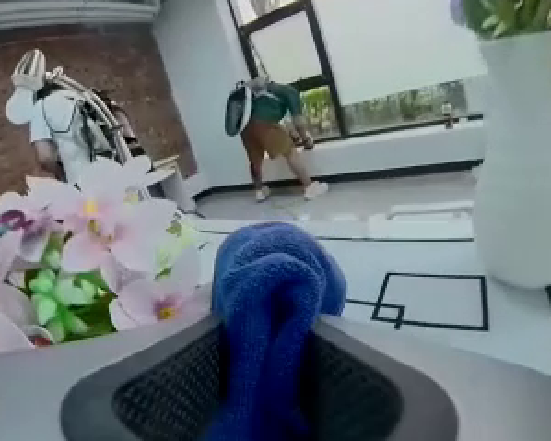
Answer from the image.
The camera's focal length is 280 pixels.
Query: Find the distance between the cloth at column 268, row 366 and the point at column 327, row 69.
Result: Approximately 3.05 m.
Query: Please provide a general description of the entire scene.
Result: A dark gripper holds a blue cloth above a white surface marked with black lines, with pink and white flowers to the left and a white vase-like container to the right. In the background, a person wearing a backpack bends forward near a window. A white figure or piece of equipment stands in front of a brick wall at the left.
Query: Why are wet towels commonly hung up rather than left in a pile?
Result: So that they dry faster and do not develop mildew
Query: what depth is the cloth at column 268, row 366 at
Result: Approximately 0.09 m.
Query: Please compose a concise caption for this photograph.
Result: Gripper holding a cloth beside flowers
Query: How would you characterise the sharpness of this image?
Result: Somewhat soft and blurry
